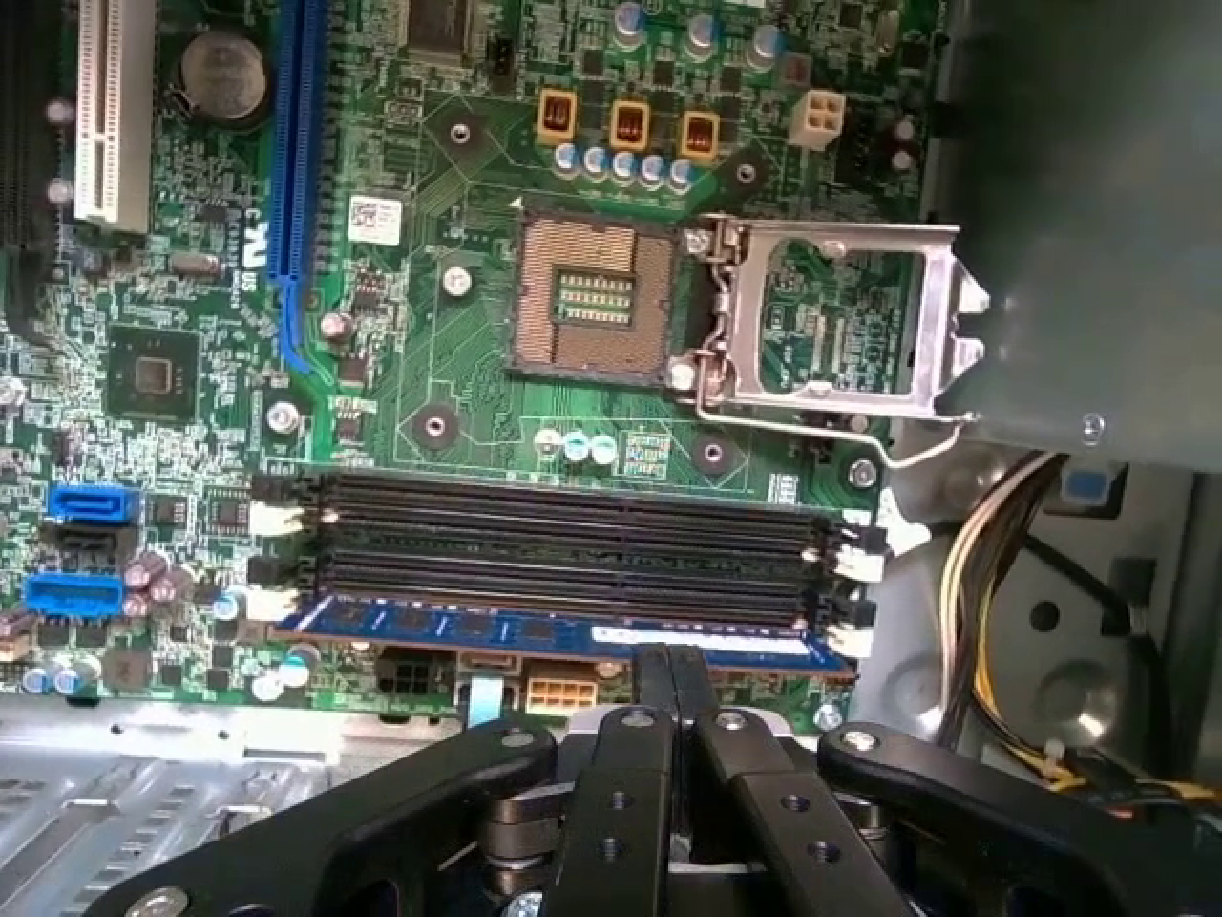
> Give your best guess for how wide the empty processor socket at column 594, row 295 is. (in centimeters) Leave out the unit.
3.9
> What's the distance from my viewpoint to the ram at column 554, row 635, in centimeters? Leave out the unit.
18.4
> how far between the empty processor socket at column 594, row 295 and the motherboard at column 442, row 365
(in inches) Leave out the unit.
1.7
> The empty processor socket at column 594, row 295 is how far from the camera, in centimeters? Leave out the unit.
19.9
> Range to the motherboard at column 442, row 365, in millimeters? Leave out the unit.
198
